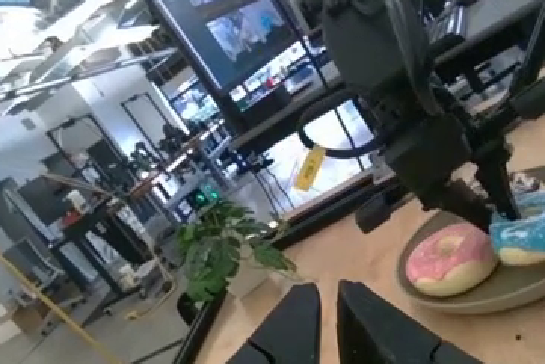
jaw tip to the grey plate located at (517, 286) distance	32.3 cm
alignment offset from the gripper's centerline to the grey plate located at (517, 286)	17.5 cm to the right / 13.0 cm down
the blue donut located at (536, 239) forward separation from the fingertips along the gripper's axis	23.3 cm
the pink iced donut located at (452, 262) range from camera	41.2 cm
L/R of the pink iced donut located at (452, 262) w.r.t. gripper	Right
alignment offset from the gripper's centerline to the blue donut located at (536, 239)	18.0 cm to the right / 8.8 cm down
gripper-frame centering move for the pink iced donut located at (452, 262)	13.6 cm to the right / 12.7 cm down
